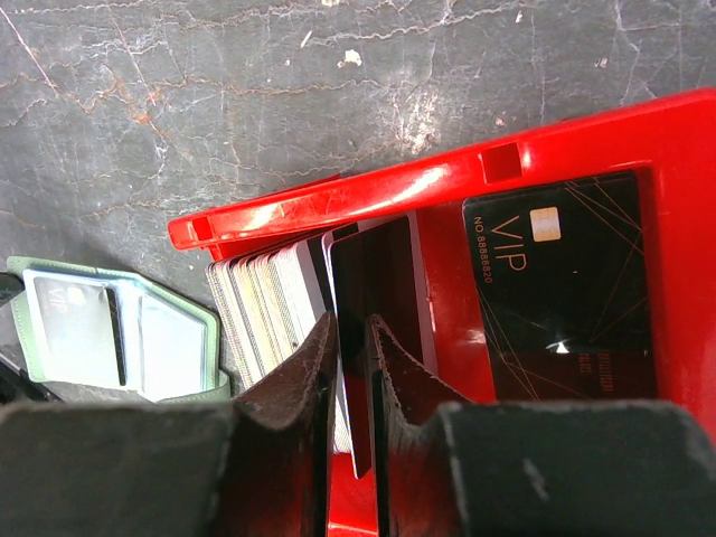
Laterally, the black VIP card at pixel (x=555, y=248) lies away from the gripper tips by 0.068 metres to the right.
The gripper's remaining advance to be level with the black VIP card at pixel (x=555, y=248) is 0.015 metres.
